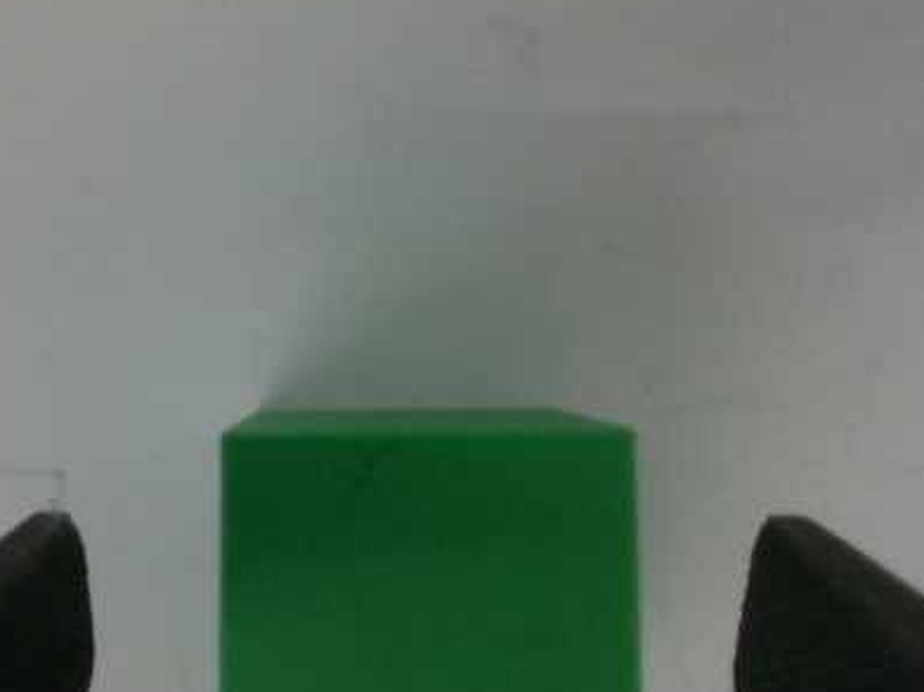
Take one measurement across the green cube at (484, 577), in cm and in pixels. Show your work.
Real size ≈ 4.8 cm
Edge pixels: (223, 577), (634, 577)
Size in pixels = 634 - 223 = 411 px
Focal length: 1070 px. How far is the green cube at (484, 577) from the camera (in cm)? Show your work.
Distance = focal length * real size / size in pixels = 1070 * 4.8 / 411 = 12.5 cm
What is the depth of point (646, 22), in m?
0.174
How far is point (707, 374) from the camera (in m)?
0.171
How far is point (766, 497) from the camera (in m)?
0.170
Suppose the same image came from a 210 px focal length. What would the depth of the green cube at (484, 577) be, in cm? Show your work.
Distance = focal length * real size / size in pixels = 210 * 4.8 / 411 = 2.5 cm
